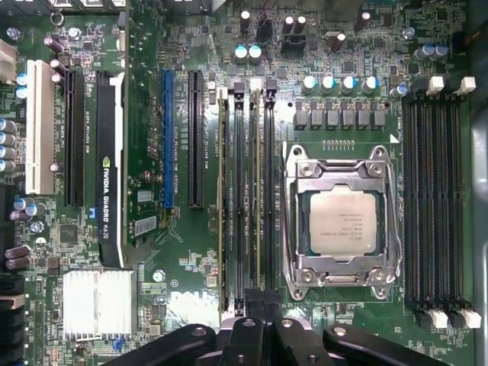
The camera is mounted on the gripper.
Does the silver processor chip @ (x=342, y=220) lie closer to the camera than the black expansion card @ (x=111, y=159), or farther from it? farther
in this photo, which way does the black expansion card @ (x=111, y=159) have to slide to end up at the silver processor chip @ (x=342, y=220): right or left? right
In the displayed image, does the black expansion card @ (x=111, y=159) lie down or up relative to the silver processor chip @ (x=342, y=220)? up
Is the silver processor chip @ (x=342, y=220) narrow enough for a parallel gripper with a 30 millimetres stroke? nope
